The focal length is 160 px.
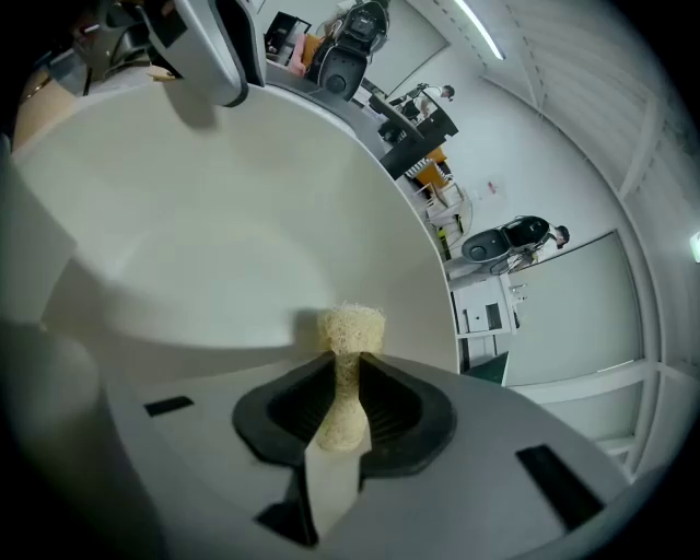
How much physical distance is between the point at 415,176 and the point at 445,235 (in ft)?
3.916

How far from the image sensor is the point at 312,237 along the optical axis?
0.508 feet

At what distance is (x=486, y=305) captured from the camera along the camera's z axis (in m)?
1.602

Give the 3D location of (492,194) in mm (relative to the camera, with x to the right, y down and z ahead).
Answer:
(2165, -1225, 1896)

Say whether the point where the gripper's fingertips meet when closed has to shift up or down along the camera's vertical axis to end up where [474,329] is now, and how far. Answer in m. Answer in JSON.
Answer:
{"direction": "down", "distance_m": 0.614}

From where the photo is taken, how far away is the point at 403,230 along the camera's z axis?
141 millimetres

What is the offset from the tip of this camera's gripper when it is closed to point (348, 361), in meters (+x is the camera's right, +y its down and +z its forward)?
(0.005, 0.008, 0.001)

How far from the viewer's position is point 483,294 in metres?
1.653

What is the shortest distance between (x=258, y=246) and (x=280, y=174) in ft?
0.223

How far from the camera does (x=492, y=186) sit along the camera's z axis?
5.997ft

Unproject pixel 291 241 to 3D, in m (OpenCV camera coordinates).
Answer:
(-0.057, -0.032, 0.151)

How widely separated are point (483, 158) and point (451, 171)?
26.33 inches

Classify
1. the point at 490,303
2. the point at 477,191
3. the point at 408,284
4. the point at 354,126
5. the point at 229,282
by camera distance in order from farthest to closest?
the point at 477,191 > the point at 490,303 > the point at 354,126 > the point at 408,284 > the point at 229,282

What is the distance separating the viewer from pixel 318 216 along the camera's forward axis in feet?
0.491

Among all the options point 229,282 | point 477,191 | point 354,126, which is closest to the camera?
point 229,282

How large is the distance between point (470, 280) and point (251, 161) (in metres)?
2.162

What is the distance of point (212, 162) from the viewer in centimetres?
9.8

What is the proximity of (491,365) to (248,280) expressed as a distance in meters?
2.358

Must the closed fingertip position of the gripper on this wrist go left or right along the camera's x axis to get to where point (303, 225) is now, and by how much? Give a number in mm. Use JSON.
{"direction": "left", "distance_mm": 38}

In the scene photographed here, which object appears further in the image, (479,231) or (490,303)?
(479,231)

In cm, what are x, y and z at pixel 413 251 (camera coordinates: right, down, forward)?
(5.7, -2.1, 14.2)

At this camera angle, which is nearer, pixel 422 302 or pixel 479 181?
pixel 422 302

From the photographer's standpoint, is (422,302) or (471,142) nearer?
(422,302)

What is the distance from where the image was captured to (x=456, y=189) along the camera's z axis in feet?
7.150

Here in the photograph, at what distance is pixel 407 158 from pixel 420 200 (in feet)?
9.228

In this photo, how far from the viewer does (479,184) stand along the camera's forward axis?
2013 mm

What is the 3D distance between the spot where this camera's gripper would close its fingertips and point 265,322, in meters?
0.065
